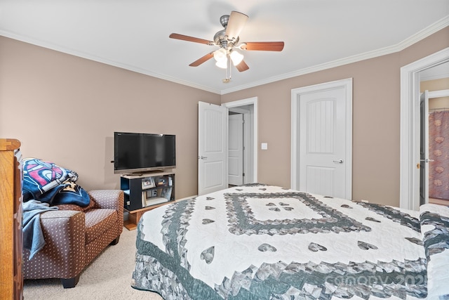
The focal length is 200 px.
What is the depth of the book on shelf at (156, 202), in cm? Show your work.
Opposite edges: (145, 205), (168, 199)
True span: about 37.0 cm
Span in pixels = sqrt((168 - 145)^2 + (205 - 199)^2) = 24 px
Depth = focal length * true span / span in pixels = 200 * 37.0 / 24 = 308.3 cm
